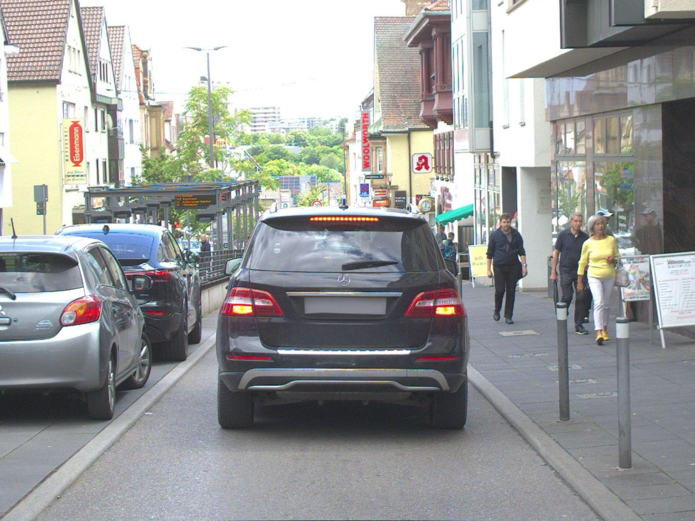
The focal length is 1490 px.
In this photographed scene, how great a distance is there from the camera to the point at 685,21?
1660 centimetres

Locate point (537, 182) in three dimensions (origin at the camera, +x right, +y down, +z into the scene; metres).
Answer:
(4.42, -1.82, 34.63)

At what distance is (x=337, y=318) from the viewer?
35.1ft

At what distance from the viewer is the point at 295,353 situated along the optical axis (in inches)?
418

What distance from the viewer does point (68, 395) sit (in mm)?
11880

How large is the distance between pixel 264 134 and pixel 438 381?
43.2 m

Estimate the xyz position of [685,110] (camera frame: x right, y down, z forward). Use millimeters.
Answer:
(4489, -1977, 19817)

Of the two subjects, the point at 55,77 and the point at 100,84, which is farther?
the point at 100,84

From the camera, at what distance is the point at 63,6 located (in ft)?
231

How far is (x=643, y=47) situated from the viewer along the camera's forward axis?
20.6m

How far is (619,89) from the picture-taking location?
23.2 metres

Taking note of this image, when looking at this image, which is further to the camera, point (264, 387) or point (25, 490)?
point (264, 387)

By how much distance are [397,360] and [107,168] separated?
68.8m

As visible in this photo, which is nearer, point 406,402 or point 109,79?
point 406,402

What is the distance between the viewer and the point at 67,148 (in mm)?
66967

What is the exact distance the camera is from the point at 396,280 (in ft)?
34.9

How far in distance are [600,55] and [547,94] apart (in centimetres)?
991

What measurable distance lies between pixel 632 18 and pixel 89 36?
58.4 m

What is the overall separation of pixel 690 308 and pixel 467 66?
86.6 ft

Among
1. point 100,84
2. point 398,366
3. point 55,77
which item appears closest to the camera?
point 398,366

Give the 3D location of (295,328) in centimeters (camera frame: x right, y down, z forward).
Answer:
(-37, 48, 1060)

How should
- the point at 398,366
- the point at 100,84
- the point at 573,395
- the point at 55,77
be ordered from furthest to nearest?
the point at 100,84, the point at 55,77, the point at 573,395, the point at 398,366

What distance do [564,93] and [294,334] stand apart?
1924 cm
